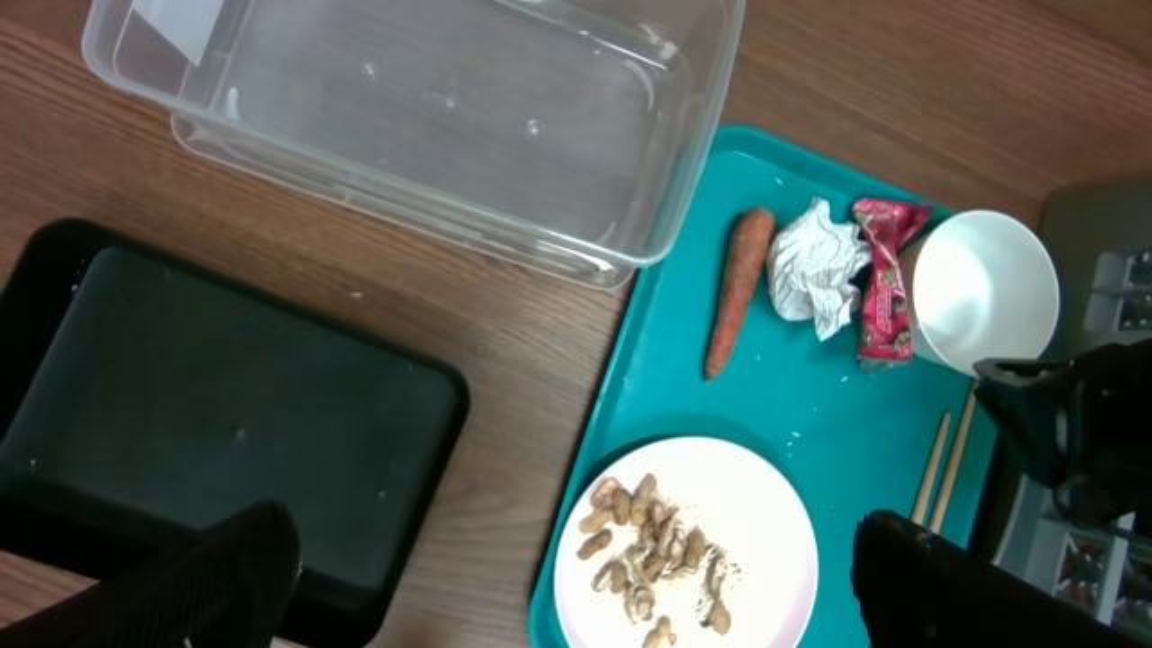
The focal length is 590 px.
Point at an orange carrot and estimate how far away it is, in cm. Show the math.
Location: (753, 231)
Edge pixels: (721, 371), (758, 209)
Size in the image = sqrt((758 - 721)^2 + (371 - 209)^2) = 166 px
True size: about 11.7 cm
Distance from the camera = focal length * true size / size in the image = 590 * 11.7 / 166 = 41.6 cm
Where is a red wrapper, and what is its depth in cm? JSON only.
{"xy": [890, 218], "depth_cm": 42.1}
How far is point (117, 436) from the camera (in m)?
0.366
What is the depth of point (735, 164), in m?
0.437
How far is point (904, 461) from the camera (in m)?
0.447
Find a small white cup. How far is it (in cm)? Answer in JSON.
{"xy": [978, 269], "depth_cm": 43.3}
